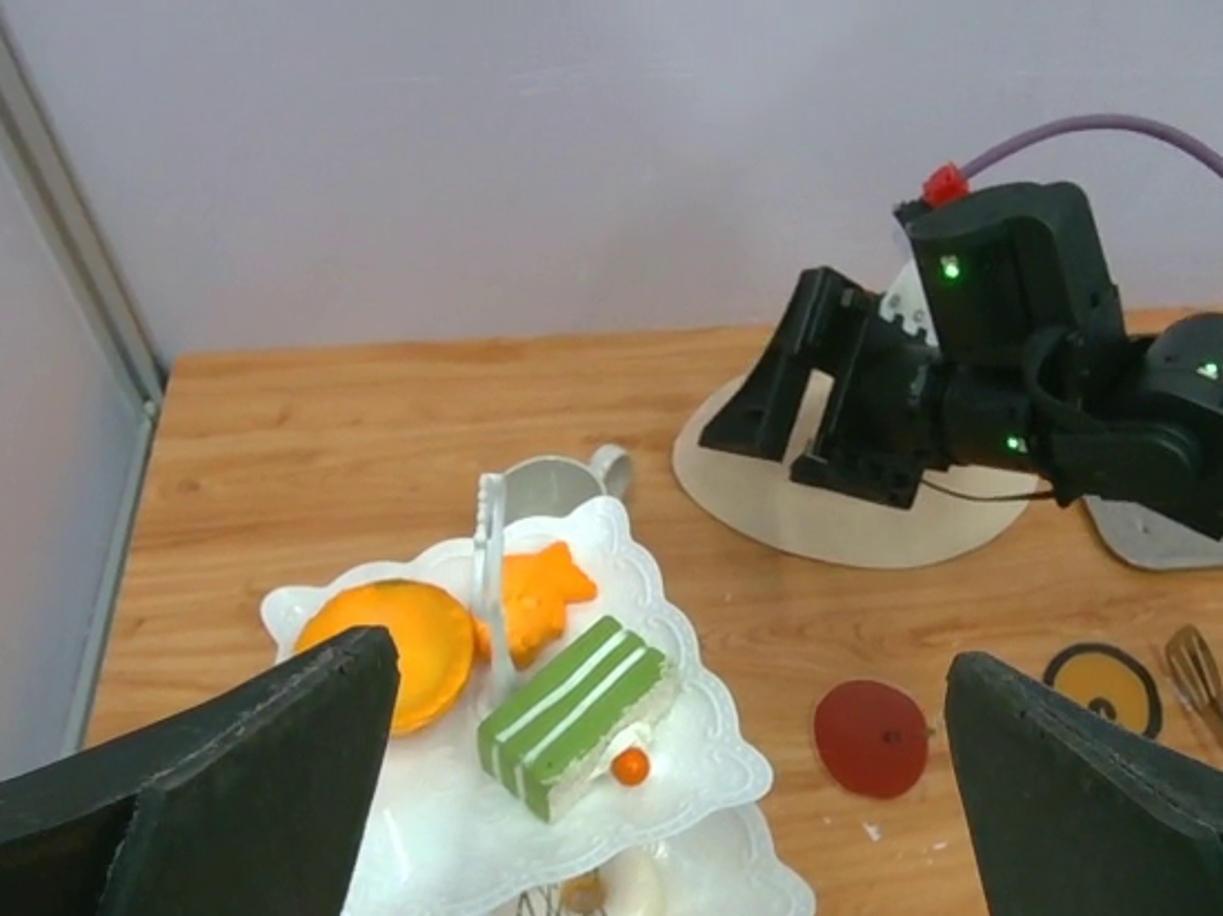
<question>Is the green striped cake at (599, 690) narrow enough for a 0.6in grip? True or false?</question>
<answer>False.</answer>
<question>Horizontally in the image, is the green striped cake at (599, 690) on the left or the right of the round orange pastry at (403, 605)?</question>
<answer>Right.</answer>
